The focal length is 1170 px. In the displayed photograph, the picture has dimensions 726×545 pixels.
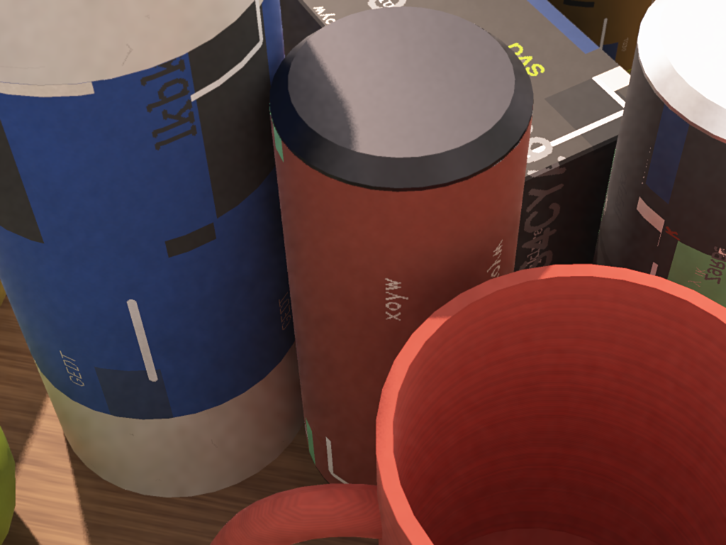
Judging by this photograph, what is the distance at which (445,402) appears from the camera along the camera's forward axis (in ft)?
0.81

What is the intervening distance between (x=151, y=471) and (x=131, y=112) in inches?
5.06

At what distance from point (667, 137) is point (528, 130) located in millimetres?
41

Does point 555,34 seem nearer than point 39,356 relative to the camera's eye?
No

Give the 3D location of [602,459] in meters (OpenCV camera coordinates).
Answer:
(0.057, 0.044, 0.278)

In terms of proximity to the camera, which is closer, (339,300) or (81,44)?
(81,44)

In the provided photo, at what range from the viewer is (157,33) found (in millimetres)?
206

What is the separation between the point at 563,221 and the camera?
0.32 m

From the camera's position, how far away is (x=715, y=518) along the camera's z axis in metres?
0.26

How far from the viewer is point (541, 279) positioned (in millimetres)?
229

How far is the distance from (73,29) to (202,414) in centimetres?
12.4

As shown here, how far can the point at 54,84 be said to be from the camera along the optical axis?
20.8 cm

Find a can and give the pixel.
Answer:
(389, 200)

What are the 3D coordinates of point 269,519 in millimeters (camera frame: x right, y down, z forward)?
(-17, 46, 216)

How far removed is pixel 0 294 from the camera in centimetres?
36.6

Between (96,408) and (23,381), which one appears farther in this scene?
(23,381)

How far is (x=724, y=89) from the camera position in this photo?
245 mm

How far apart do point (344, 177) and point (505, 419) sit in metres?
0.08
